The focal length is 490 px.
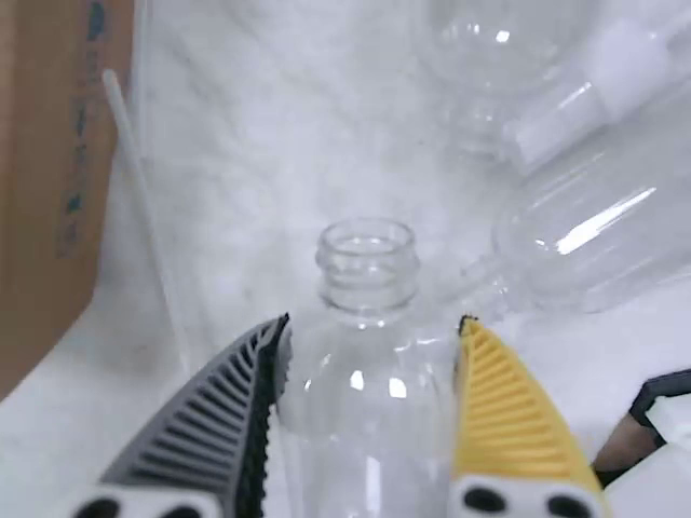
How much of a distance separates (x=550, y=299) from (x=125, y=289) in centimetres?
14.2

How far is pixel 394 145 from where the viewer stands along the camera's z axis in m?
0.144

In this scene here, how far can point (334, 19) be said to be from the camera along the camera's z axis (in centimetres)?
13.1

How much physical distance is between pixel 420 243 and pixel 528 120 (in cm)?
4.8

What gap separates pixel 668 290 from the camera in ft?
0.536

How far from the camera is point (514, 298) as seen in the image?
16.4 centimetres

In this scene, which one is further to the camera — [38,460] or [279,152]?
[38,460]

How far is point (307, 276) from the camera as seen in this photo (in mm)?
162

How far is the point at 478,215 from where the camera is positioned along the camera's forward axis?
0.501ft

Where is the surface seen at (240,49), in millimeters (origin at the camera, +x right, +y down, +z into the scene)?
(-29, -58, 134)

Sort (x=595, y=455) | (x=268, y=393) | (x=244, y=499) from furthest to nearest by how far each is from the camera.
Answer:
(x=595, y=455) → (x=268, y=393) → (x=244, y=499)

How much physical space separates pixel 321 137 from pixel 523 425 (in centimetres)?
9.4

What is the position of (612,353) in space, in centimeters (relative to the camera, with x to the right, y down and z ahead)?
(9.5, 3.3, 17.5)

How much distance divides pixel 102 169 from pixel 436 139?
9.6 cm

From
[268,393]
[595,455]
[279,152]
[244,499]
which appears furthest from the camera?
[595,455]

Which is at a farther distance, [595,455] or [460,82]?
[595,455]

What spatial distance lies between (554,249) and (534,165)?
3.0cm

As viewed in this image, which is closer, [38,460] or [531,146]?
[531,146]

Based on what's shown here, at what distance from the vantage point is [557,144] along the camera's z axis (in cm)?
13.4

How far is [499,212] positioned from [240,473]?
108mm

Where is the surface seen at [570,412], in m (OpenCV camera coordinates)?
(0.085, 0.058, 0.186)

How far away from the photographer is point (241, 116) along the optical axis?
14.1cm

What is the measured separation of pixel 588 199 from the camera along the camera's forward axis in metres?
0.147
